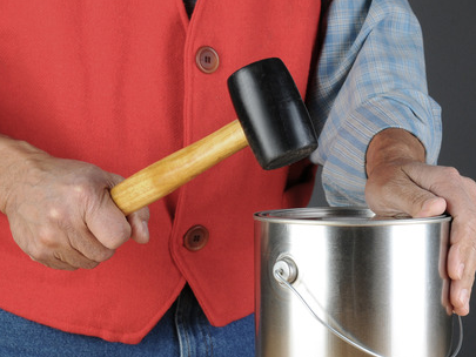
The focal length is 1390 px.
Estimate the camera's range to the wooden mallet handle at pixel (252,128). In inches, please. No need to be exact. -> Estimated at 45 inches.
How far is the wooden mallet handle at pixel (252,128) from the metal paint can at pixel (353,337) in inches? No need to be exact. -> Just about 8 inches.
